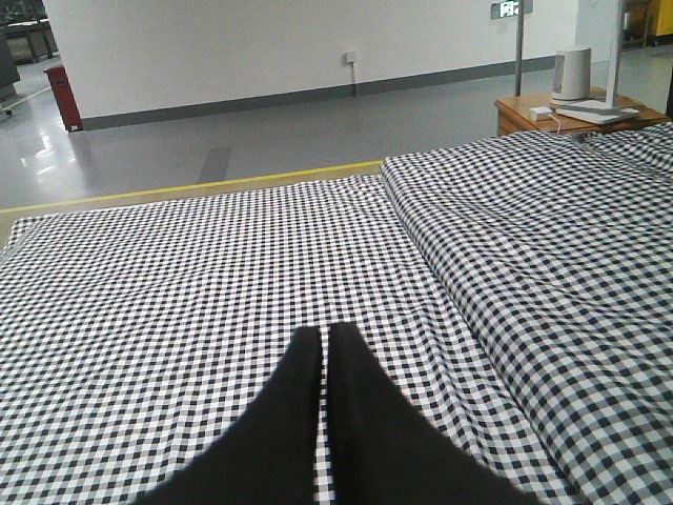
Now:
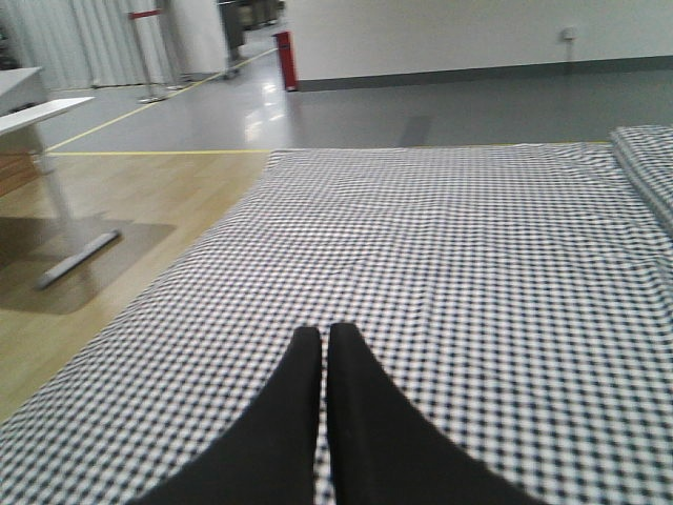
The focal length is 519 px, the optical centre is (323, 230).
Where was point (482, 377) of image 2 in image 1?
out of view
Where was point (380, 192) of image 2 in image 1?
[144, 262]
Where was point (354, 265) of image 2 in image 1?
[97, 380]
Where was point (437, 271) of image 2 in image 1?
[201, 368]
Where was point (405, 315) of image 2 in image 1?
[153, 448]
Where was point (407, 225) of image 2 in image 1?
[172, 305]
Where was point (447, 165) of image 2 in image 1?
[224, 216]
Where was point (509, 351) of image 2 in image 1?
hidden
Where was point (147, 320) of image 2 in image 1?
out of view
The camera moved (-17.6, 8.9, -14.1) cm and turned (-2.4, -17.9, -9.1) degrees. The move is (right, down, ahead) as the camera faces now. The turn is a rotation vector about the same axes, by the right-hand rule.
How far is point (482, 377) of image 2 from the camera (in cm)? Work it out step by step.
In image 1: out of view, so can't triangulate
Depth ≈ 72.4 cm
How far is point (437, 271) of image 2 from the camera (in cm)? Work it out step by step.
In image 1: (201, 368)
Lens distortion: small
Without the rotation = (201, 368) rotated by (2.4, 17.9, 9.1) degrees = (347, 334)
Shift in x = 347 - 437 = -90 px
Pixels from centre = 347 - 323 = 24 px
Depth = (focal length * move right - pixels from centre * move ahead) / shift = (519 * (-17.6) - 24 * (-14.1)) / (-90) = (-9134.4 - (-338.4)) / (-90) = -8796 / (-90) = 97.7 cm
